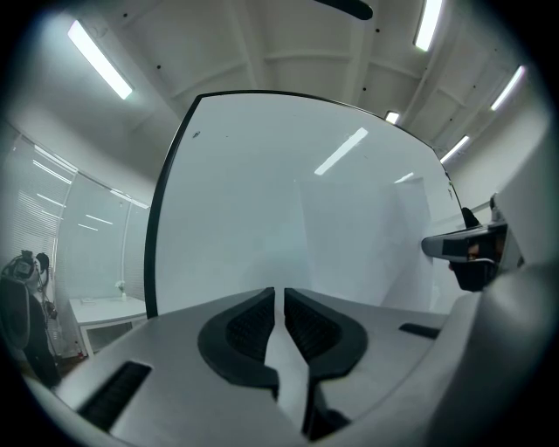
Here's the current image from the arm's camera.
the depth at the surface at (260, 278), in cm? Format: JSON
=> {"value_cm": 16.1}
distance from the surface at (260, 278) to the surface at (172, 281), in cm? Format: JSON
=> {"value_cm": 12.7}
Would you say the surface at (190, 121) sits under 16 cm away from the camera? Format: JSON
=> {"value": false}
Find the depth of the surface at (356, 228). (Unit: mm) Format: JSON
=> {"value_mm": 200}
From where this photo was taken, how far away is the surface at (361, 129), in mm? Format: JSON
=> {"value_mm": 299}
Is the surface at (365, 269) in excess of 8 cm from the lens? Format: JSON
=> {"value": true}
